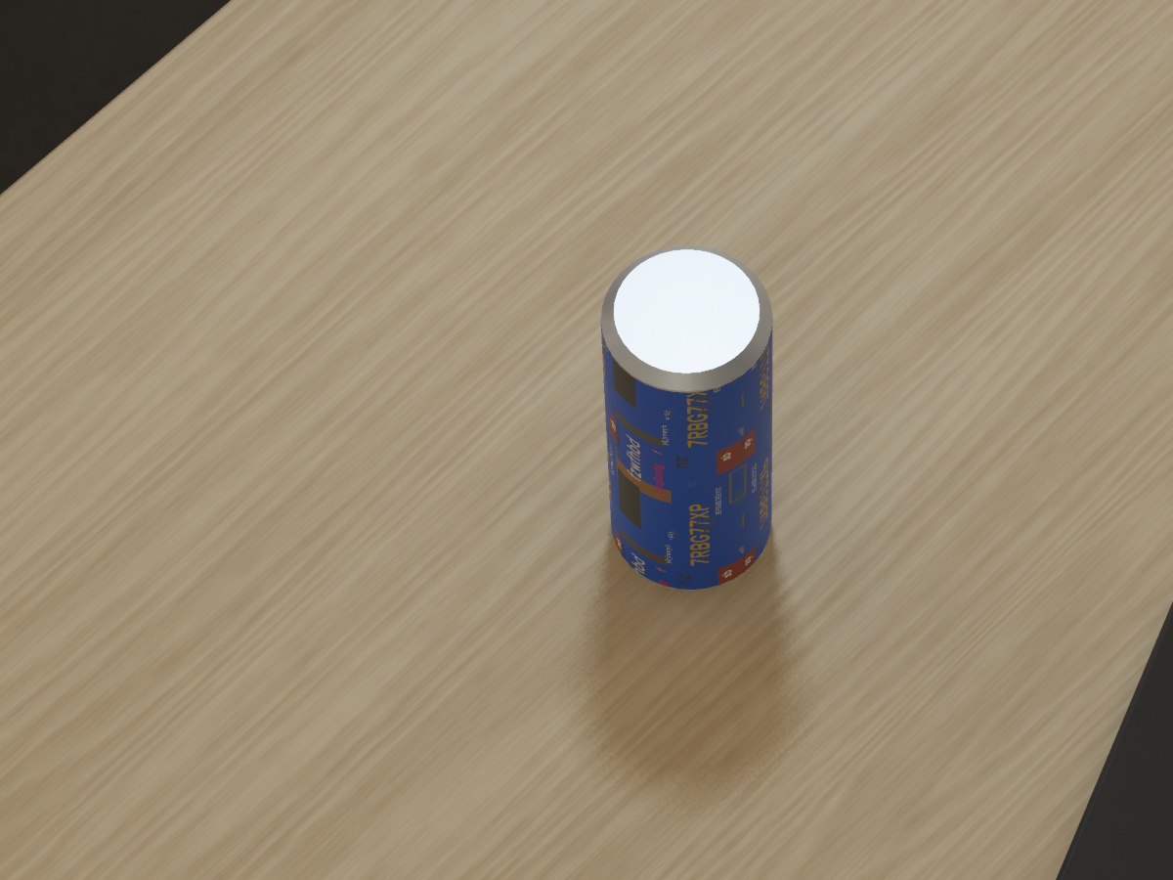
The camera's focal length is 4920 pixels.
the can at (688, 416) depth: 5 ft.
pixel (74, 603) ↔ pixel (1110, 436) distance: 1 ft.
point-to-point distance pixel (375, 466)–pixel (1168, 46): 1 ft.
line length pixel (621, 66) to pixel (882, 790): 1 ft.
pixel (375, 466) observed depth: 5 ft.
